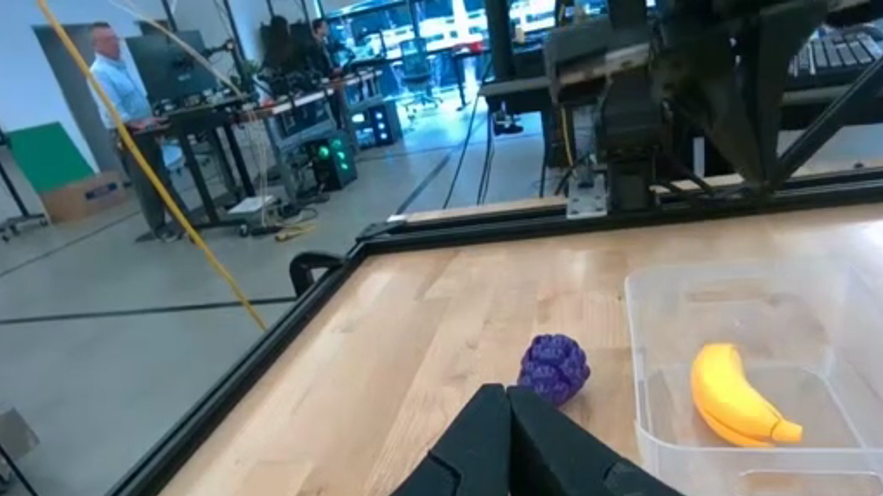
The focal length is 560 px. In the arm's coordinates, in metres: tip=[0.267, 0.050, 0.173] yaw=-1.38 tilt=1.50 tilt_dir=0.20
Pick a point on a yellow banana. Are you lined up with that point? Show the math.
Yellow banana: at (739, 398)
Going straight down, the gripper lands: below the image
Offset right in the image ~ 0.129 m
Offset up in the image ~ 0.186 m
Image right, in the arm's axes = (cos(yaw), sin(yaw)) = (cos(-1.38), sin(-1.38)) = (0.190, -0.982)
Image up, in the arm's axes = (-sin(yaw), cos(yaw)) = (0.982, 0.190)
Move = offset right * image right + offset up * image up = 0.129 * (0.190, -0.982) + 0.186 * (0.982, 0.190) = (0.207, -0.091) m
Target = tip + move = (0.267, 0.050) + (0.207, -0.091) = (0.474, -0.041) m
Length of the move = sqrt(0.207**2 + (-0.091)**2) = 0.226 m
Lined up (within 0.02 m)? 0.226 >= 0.02, so no
